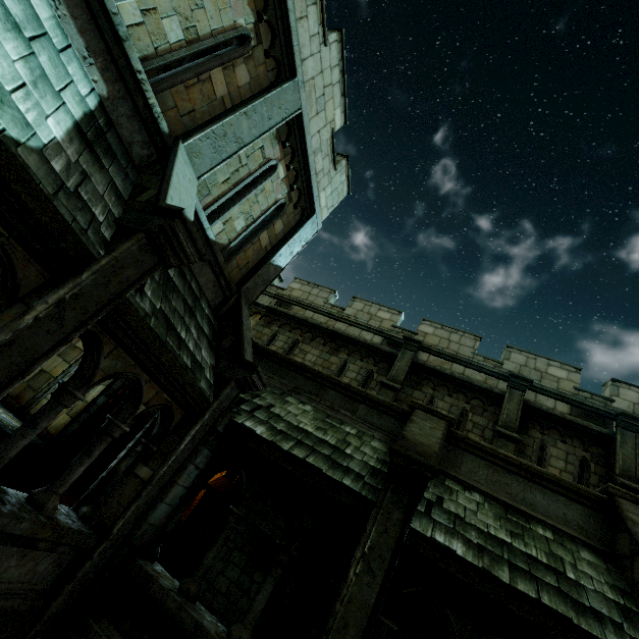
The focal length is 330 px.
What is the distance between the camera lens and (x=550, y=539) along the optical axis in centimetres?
525

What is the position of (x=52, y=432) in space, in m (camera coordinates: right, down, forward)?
(-8.45, 3.58, 10.24)

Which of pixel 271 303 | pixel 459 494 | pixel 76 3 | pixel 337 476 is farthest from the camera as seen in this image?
pixel 271 303

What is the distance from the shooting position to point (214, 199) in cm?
629

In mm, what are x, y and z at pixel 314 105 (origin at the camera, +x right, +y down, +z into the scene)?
(-122, -5030, 7682)

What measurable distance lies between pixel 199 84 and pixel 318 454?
648cm

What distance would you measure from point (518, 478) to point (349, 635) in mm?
4195

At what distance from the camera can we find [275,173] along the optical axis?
7.51 metres

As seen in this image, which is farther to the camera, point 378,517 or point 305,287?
point 305,287

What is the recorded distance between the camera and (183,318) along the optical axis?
17.1 feet

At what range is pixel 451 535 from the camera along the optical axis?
190 inches

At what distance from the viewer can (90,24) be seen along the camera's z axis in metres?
3.84

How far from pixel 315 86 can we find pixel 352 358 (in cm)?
836

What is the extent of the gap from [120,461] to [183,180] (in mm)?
4516

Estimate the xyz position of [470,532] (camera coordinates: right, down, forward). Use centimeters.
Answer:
(229, 324, 497)

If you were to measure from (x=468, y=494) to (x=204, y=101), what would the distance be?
8.18 m

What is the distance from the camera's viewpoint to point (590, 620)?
4.08 metres

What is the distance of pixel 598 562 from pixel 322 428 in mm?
4727

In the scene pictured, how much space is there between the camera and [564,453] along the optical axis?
30.5ft

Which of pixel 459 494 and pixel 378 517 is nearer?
pixel 378 517

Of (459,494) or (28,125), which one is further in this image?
(459,494)

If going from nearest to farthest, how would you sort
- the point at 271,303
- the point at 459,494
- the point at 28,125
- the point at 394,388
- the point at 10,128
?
the point at 10,128
the point at 28,125
the point at 459,494
the point at 394,388
the point at 271,303

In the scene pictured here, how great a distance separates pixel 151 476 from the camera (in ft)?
16.4
